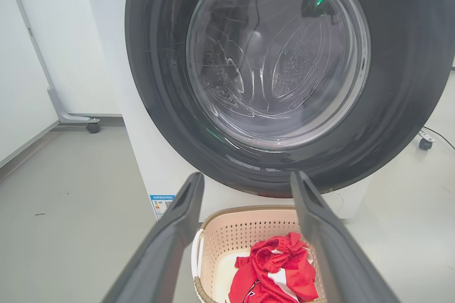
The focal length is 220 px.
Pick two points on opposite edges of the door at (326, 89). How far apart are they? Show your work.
Real size ≈ 46.0 cm
Edges: (137, 89), (443, 89)
Size in the image = 443 - 137 = 306 px
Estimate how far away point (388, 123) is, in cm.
34.4
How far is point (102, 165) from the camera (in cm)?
82.6
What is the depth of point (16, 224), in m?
0.59
